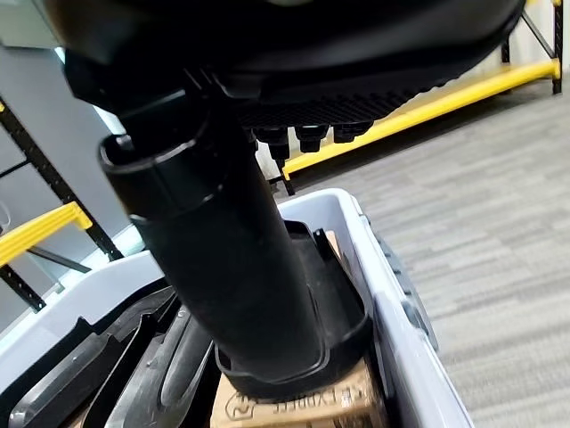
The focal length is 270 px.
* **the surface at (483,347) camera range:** 58.6 centimeters
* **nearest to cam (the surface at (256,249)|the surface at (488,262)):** the surface at (256,249)
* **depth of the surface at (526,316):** 59.9 centimeters
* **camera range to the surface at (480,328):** 62.1 centimeters
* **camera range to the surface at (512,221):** 86.8 centimeters
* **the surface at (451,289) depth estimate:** 74.3 centimeters
